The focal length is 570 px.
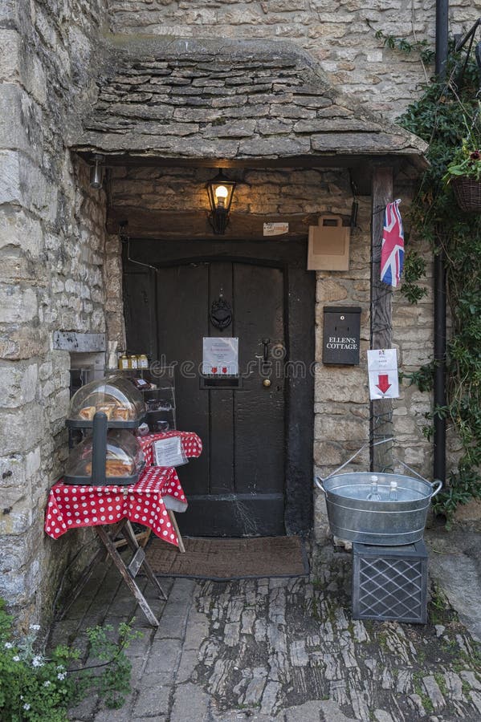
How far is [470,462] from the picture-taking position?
14.3 feet

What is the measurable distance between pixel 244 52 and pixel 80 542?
373cm

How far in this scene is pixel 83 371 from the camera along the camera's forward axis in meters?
4.14

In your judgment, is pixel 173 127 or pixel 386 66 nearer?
pixel 173 127

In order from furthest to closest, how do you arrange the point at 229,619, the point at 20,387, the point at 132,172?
1. the point at 132,172
2. the point at 229,619
3. the point at 20,387

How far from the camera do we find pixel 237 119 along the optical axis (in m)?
3.68

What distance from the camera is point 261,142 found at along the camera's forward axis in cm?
351

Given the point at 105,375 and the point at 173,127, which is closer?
the point at 173,127

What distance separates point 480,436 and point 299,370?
148 centimetres

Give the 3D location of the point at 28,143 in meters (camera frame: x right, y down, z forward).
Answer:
(-1.09, -1.12, 2.92)

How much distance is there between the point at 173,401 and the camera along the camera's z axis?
474 cm

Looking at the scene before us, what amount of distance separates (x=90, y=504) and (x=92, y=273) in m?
1.76

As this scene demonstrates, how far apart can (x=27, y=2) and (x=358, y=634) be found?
12.6 feet

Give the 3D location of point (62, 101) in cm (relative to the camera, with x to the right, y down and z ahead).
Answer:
(-107, -157, 343)

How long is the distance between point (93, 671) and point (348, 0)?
4.88 metres

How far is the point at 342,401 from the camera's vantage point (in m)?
4.45

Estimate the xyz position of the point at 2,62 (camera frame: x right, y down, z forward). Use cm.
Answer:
(-116, -145, 277)

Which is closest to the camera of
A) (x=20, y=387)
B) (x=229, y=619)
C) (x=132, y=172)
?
(x=20, y=387)

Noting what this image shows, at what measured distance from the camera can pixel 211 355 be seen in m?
4.79

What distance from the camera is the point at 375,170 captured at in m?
3.62

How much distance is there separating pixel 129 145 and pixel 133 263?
1341 millimetres

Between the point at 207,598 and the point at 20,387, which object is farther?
the point at 207,598

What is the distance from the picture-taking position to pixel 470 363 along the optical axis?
14.0ft
